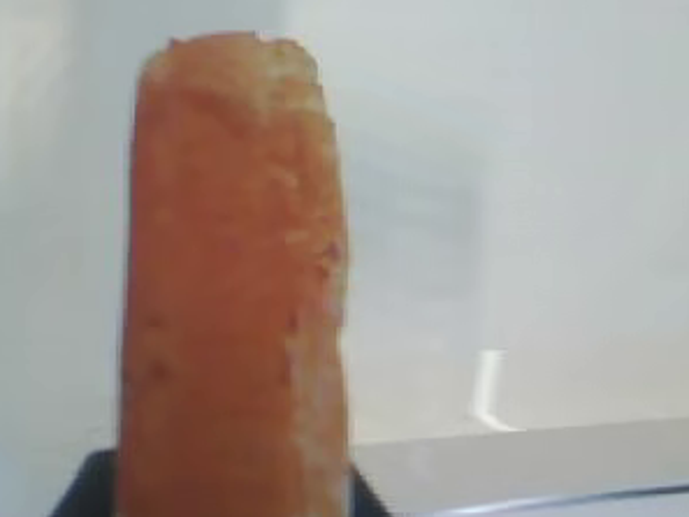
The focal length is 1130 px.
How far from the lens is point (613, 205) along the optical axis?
29.4 centimetres

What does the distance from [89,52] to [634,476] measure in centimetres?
18.1

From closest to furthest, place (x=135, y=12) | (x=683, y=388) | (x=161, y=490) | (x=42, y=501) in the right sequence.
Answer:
(x=161, y=490) < (x=135, y=12) < (x=42, y=501) < (x=683, y=388)

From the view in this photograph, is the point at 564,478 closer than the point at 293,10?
No

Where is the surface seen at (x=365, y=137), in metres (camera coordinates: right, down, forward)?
(0.005, -0.028, 0.268)

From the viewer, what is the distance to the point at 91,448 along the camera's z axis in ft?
0.881

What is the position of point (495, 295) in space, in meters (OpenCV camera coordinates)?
(0.037, 0.009, 0.291)

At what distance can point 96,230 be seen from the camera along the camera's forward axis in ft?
0.831

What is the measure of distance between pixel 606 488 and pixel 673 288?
0.181ft

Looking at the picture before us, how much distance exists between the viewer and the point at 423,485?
0.954 feet

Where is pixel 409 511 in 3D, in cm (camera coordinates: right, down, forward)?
(1.6, 6.2, 28.6)

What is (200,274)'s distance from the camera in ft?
0.276

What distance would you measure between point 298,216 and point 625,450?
245mm

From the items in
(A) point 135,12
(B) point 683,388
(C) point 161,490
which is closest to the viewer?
(C) point 161,490

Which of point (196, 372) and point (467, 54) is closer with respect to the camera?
point (196, 372)

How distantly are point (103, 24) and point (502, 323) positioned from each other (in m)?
0.125

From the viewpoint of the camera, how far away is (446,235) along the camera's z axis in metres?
0.282

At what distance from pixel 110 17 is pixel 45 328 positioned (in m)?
0.072

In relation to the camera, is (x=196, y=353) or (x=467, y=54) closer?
(x=196, y=353)

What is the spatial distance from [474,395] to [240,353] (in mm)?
222

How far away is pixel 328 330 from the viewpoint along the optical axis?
0.085 metres

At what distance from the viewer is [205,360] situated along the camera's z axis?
0.082 metres

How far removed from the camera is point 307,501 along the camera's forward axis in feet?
0.267
